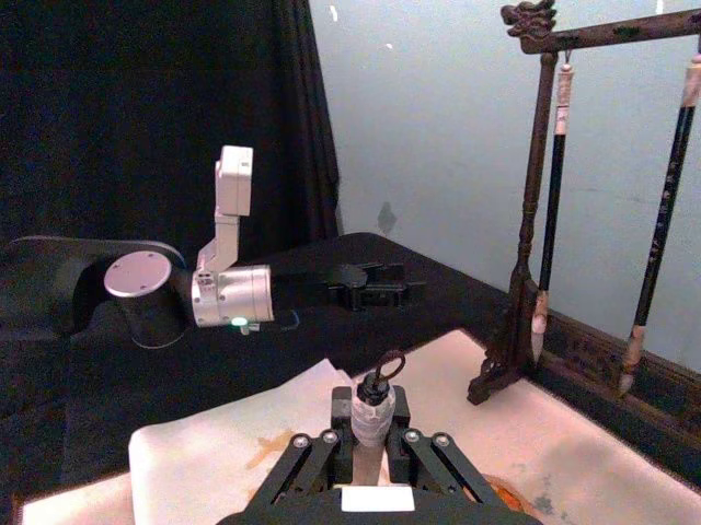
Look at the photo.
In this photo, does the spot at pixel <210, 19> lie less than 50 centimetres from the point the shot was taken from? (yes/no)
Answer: no
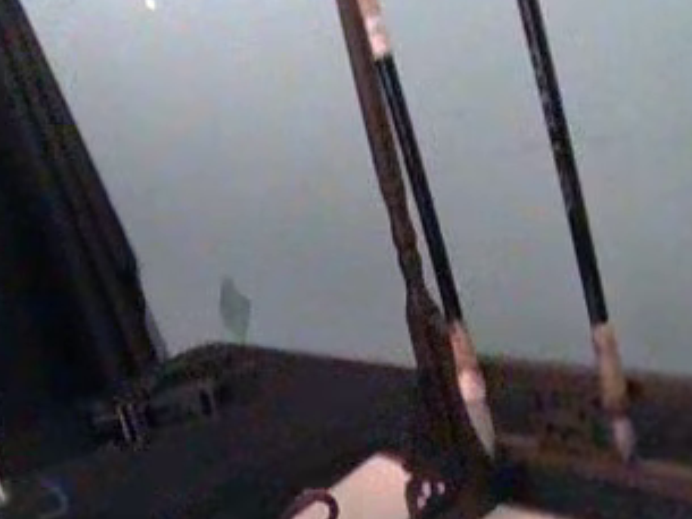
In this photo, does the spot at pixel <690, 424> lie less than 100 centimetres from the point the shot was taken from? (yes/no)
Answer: yes
